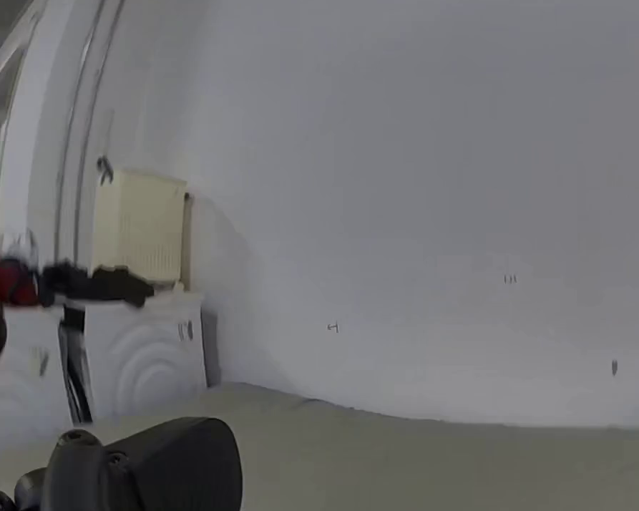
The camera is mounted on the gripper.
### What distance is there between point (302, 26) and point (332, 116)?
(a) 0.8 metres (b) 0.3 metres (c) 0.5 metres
(c)

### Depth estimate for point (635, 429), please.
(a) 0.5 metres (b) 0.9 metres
(b)

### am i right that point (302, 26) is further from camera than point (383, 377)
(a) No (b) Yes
(b)

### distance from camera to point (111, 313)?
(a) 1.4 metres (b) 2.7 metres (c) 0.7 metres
(a)

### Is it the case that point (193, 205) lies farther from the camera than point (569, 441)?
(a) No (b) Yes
(b)

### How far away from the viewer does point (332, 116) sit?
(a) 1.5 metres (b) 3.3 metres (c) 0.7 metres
(a)

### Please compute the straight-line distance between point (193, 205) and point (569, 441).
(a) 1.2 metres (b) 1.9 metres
(b)

